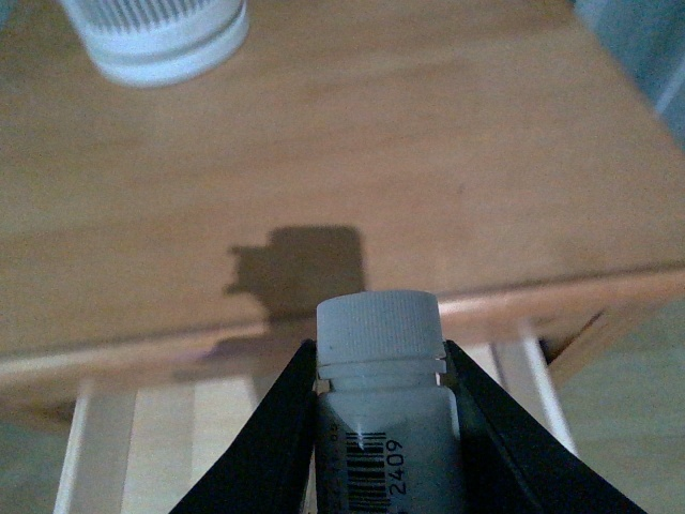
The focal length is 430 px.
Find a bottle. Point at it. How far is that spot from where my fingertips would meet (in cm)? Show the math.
Where the fingertips would meet: at (376, 357), depth ≈ 10.0 cm
Bottle: at (389, 455), depth ≈ 7.4 cm
Ahead = object depth - fingertip depth = 7.4 - 10.0 = -2.6 cm
Right of the fingertips ≈ 0.0 cm
Down from the fingertips ≈ 1.1 cm
Straight-line distance = √(ahead² + right² + down²) = √((-2.6)² + 0.0² + 1.1²) = 2.8 cm
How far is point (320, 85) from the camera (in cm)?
28.1
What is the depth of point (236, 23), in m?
0.31
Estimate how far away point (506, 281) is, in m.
0.19
